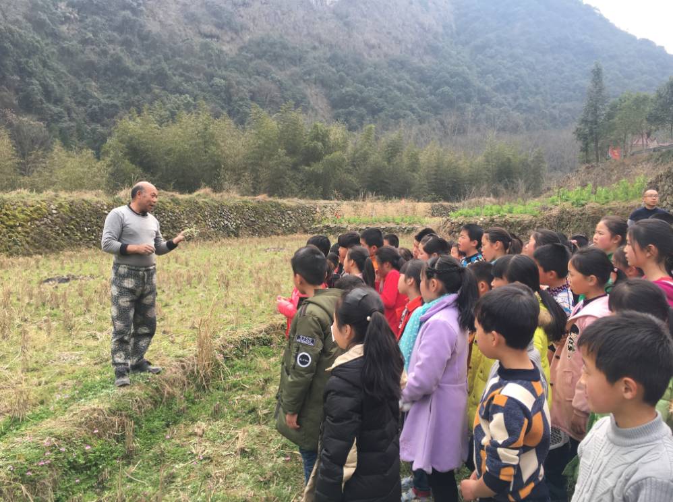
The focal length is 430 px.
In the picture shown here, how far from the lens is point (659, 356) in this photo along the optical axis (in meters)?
1.13

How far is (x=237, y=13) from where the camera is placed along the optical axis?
77.0 metres

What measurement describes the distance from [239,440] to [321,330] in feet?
4.37

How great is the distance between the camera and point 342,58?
77750 millimetres

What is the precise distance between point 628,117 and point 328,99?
1693 inches

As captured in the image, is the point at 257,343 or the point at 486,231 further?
the point at 257,343

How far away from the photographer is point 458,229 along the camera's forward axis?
1040cm

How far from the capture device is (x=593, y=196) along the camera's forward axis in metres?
9.46

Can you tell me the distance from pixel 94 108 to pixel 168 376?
132 feet

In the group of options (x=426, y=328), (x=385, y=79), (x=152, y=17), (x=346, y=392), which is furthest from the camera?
(x=385, y=79)

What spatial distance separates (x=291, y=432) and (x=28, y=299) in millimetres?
4728

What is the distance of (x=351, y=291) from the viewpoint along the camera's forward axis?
191 centimetres

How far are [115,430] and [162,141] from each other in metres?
18.0

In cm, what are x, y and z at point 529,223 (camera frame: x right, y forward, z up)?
(421, 941, 60)

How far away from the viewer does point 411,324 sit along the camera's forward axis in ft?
8.05

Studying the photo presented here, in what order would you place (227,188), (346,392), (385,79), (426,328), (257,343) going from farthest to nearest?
(385,79), (227,188), (257,343), (426,328), (346,392)

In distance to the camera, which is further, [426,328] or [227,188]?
[227,188]

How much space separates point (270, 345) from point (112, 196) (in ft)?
32.8

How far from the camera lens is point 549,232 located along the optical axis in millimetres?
3484

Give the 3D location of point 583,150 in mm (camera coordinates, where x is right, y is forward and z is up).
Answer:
(21128, 36844, 8561)

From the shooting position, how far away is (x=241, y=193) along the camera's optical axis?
1967 centimetres

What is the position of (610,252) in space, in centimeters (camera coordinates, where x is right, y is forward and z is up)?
(220, 346, -1)

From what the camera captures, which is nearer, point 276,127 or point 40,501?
point 40,501
